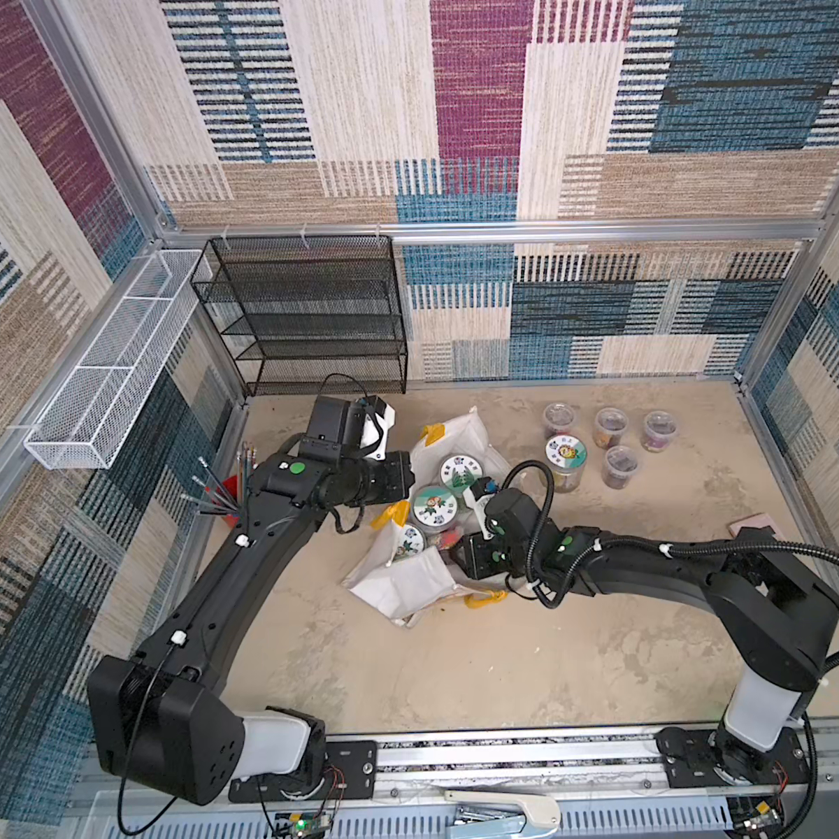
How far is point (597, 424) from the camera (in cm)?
107.4
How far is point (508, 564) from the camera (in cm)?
75.9
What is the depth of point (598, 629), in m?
0.878
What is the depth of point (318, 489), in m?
0.547
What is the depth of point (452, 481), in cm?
95.5
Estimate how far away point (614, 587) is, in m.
0.615
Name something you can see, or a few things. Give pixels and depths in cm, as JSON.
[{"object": "clear plastic seed jar", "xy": [561, 415], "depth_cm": 110.1}, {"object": "clear seed jar dark contents", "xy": [659, 426], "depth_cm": 107.6}, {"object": "clear seed jar red contents", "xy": [611, 420], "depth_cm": 108.6}, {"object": "red metal pencil bucket", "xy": [231, 484], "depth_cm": 93.5}, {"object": "bundle of coloured pencils", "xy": [246, 455], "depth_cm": 91.0}]
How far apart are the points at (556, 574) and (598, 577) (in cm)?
5.8
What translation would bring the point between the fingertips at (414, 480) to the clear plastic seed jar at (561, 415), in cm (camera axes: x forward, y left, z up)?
30.0, -27.1, 10.9
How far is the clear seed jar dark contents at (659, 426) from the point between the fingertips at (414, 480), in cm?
54.8
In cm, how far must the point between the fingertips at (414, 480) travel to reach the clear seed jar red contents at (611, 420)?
47.8
